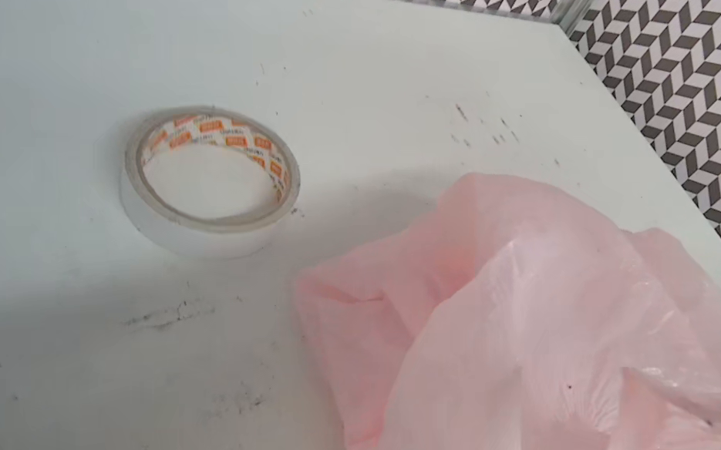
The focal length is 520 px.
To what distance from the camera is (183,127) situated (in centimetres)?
35.5

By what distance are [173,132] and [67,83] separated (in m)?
0.07

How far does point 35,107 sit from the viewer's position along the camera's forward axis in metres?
0.35

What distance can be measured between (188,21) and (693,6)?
596 millimetres

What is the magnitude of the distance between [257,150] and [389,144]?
0.12m

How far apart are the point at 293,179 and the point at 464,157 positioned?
0.603 ft

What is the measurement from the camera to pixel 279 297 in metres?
0.33

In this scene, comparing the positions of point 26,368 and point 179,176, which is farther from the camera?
point 179,176

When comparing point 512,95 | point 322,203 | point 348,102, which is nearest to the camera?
point 322,203

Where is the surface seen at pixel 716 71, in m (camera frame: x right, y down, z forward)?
(0.466, -0.189, 0.580)

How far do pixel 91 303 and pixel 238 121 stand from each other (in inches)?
4.98

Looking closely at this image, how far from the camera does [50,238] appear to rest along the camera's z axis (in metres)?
0.31

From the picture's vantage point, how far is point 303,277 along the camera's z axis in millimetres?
340

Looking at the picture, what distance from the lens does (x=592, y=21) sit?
2.331ft

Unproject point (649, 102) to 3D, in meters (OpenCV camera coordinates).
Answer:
(0.418, -0.165, 0.666)

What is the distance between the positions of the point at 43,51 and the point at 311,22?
19.3cm

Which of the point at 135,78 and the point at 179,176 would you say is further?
the point at 135,78

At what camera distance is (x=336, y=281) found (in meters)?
0.33

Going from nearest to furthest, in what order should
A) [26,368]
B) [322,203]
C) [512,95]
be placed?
1. [26,368]
2. [322,203]
3. [512,95]

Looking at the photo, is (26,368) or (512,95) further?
(512,95)

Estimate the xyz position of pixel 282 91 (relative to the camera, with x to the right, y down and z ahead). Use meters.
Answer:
(-0.054, -0.096, 0.421)

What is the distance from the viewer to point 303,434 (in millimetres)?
292

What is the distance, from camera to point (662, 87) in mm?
645
